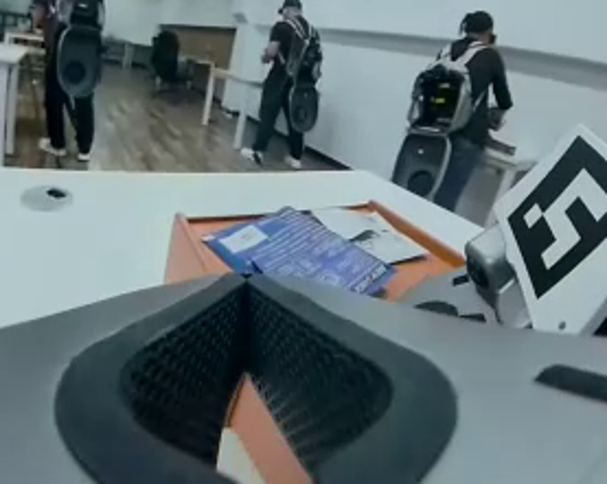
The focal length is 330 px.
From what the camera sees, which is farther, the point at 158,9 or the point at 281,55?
the point at 158,9

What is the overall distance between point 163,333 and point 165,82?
5480mm

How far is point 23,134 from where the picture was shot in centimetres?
193.2

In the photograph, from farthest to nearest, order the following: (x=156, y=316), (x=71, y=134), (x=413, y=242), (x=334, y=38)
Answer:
(x=334, y=38) > (x=71, y=134) > (x=413, y=242) > (x=156, y=316)

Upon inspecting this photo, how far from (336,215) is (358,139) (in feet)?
10.065

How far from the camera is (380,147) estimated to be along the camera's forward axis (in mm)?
3046

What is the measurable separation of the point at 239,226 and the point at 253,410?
142 mm

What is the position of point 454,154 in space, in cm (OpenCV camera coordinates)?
(83.8, -42.9, 174.8)

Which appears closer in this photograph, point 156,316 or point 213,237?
point 156,316

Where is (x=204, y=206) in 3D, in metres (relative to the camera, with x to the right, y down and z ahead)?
(-0.138, -0.045, 0.461)

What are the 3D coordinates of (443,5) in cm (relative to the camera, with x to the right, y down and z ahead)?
(122.8, -176.8, 214.4)

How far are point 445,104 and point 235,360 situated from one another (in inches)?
73.35

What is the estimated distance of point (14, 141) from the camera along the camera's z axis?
1.809m

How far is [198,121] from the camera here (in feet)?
12.557

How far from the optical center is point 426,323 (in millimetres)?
87

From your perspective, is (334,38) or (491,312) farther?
(334,38)

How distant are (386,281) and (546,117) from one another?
2.512 meters

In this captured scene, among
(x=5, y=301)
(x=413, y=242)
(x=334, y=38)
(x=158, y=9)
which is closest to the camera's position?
(x=5, y=301)

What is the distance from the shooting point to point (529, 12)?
5.755 feet

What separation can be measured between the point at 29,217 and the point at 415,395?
39.5 centimetres

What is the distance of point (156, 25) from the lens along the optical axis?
4.633 metres

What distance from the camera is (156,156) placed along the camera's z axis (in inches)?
97.17

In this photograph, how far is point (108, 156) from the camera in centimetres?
217.1
